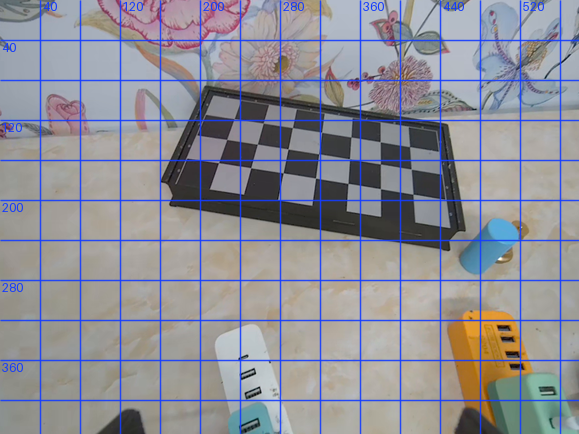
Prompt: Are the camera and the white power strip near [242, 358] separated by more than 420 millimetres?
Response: No

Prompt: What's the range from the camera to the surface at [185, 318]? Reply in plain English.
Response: 308 millimetres, roughly.

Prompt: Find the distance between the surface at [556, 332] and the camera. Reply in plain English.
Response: 315 millimetres from the camera.

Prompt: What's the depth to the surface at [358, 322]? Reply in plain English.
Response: I'd estimate 313 millimetres.

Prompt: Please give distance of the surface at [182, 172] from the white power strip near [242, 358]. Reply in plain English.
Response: Close to 193 millimetres.

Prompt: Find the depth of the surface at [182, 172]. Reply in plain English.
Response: That's 360 millimetres.

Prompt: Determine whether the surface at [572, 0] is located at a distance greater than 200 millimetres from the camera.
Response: Yes

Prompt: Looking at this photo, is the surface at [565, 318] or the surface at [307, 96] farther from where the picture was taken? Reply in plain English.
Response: My answer is the surface at [307, 96].

